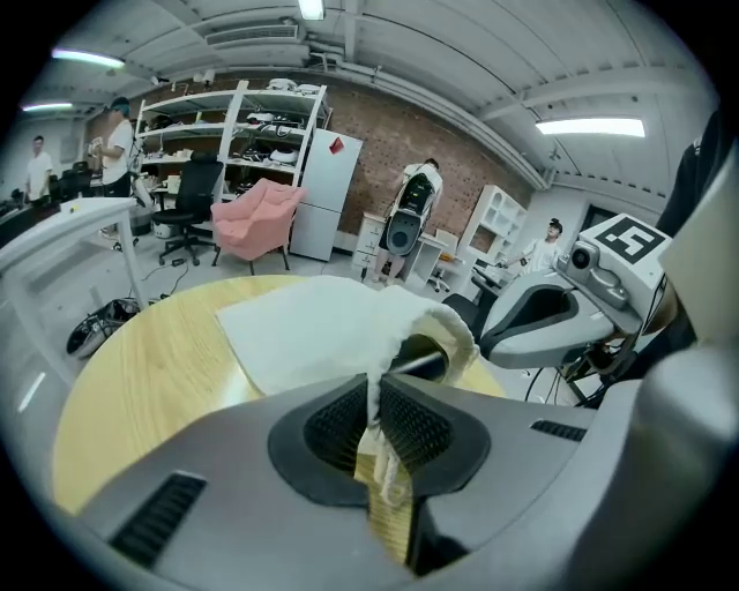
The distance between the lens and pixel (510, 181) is 262 cm.
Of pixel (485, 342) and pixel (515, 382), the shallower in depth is pixel (485, 342).
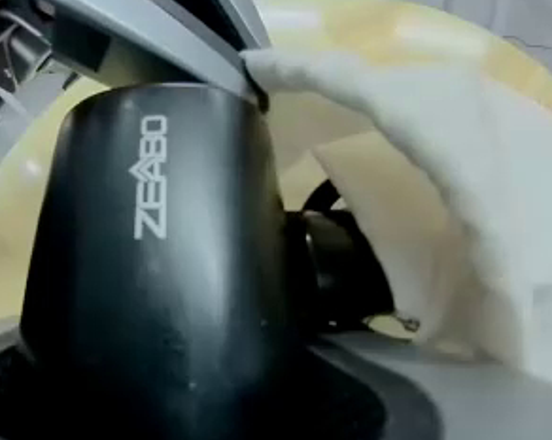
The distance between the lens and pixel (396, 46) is 26 cm.
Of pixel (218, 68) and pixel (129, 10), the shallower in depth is pixel (129, 10).
